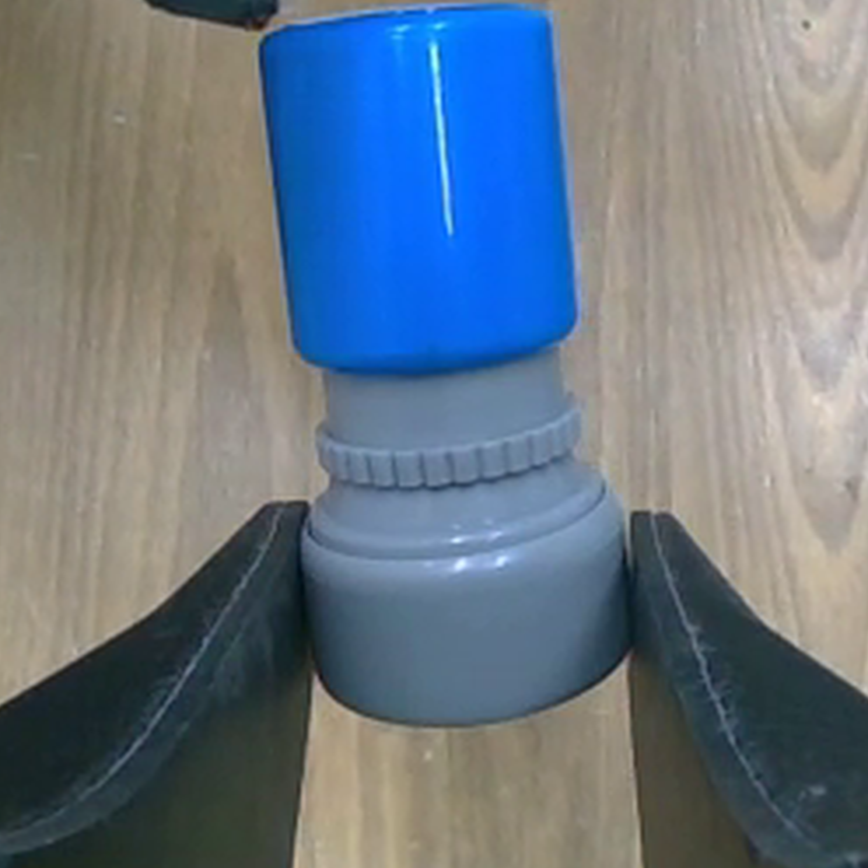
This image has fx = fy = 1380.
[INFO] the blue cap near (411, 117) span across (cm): 2.6
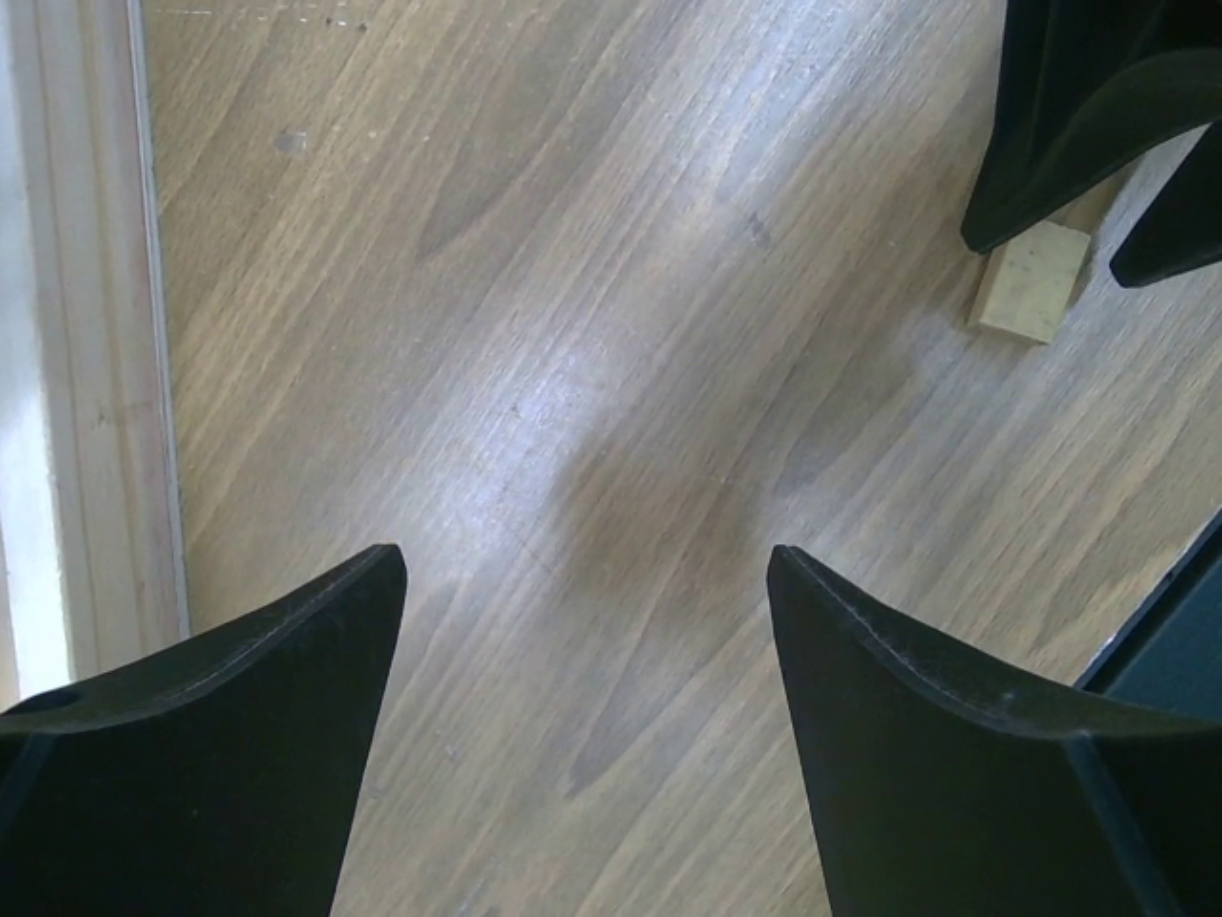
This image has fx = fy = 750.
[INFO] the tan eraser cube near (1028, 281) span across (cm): 2.4
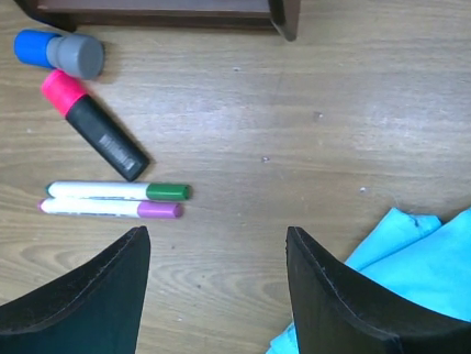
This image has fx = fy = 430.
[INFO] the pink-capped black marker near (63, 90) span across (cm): 2.6
